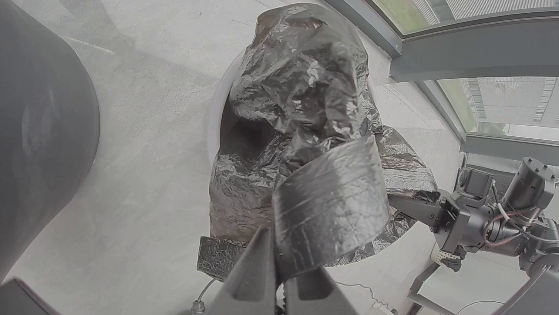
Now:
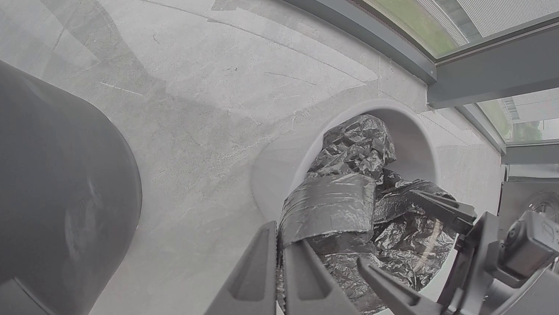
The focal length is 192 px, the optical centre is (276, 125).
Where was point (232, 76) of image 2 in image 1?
[196, 19]
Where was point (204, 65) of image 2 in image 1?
[170, 7]
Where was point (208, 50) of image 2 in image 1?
out of view
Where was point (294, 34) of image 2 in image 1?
out of view
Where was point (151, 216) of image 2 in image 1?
[107, 151]
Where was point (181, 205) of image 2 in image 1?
[137, 140]
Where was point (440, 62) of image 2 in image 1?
[407, 38]
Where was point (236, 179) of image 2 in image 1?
[191, 118]
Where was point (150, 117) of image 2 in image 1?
[114, 53]
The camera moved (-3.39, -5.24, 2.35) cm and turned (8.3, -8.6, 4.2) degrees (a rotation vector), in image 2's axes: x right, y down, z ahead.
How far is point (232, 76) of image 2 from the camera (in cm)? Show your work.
In image 1: (196, 19)
Lens distortion: too large to triangulate
Estimated depth: about 36.0 cm
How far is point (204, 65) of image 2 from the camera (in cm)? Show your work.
In image 1: (170, 7)
Lens distortion: too large to triangulate
Estimated depth: about 34.3 cm
